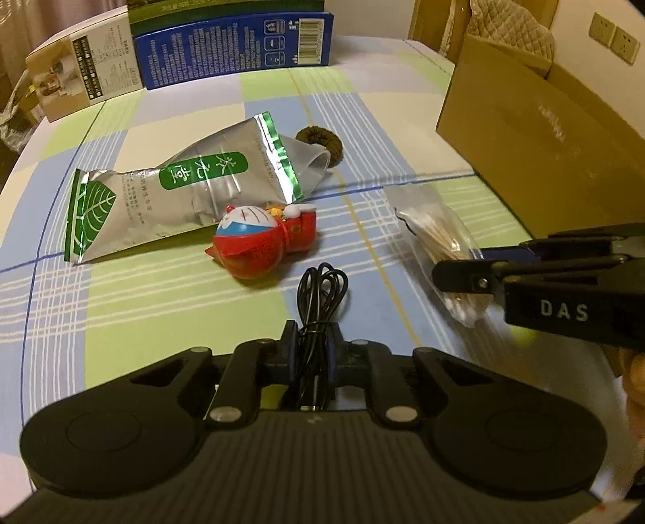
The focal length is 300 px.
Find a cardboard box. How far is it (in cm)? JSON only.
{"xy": [556, 153], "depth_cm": 17.7}
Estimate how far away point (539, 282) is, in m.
0.092
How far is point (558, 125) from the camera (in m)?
0.164
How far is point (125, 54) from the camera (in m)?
0.291
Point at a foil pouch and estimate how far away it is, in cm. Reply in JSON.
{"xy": [245, 164], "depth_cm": 20.1}
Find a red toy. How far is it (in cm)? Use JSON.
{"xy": [252, 239], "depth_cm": 16.8}
